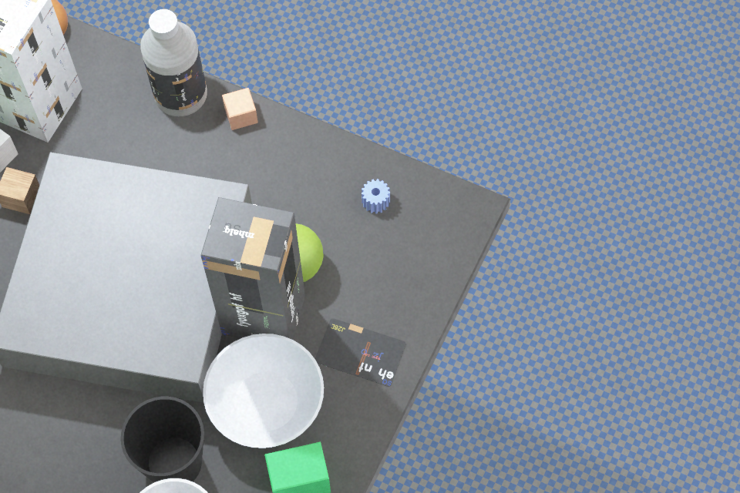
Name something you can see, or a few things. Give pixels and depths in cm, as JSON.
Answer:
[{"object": "bottle", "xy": [173, 65], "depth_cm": 171.0}, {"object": "card", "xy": [360, 352], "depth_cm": 168.1}]

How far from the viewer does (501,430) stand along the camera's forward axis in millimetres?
2452

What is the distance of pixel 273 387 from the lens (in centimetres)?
166.2

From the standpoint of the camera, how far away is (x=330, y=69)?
273.3 centimetres

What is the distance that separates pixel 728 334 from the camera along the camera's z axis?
251.4 centimetres

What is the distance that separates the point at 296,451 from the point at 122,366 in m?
0.201

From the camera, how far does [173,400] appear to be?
1567 millimetres

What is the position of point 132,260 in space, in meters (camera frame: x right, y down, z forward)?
(-0.251, 0.015, 1.665)

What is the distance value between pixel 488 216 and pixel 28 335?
1.687 ft

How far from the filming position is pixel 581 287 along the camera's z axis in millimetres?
2552

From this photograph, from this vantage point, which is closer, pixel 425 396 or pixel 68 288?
pixel 68 288

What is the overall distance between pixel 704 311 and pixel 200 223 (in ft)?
3.677

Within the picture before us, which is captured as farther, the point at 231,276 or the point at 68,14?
the point at 68,14

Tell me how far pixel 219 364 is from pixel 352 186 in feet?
0.872

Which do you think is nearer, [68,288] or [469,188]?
[68,288]

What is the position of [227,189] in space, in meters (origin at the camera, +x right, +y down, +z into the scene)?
(-0.154, -0.062, 1.700)

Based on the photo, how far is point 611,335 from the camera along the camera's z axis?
2.516 m

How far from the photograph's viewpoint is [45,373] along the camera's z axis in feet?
5.492
